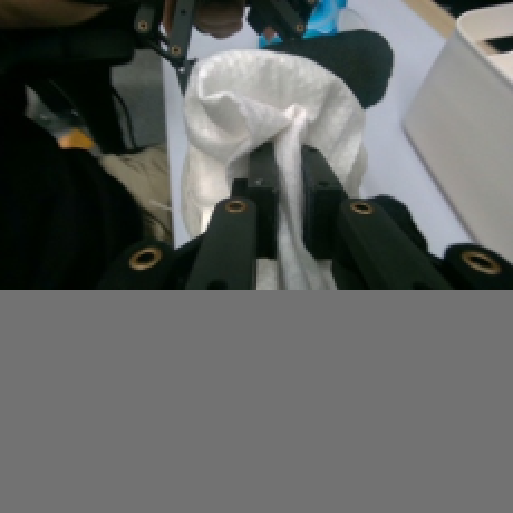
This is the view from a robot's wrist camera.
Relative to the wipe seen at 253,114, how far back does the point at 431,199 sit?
21.1 centimeters

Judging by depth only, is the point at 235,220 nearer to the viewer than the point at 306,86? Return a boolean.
True

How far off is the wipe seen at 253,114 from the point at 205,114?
2.0 centimeters

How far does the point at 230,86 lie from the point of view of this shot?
10.3 centimeters

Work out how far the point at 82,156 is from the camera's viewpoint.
41.3 centimeters

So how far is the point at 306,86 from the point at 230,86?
3.1 centimeters

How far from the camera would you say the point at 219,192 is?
10.9 centimeters

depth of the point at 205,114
9.9 centimeters

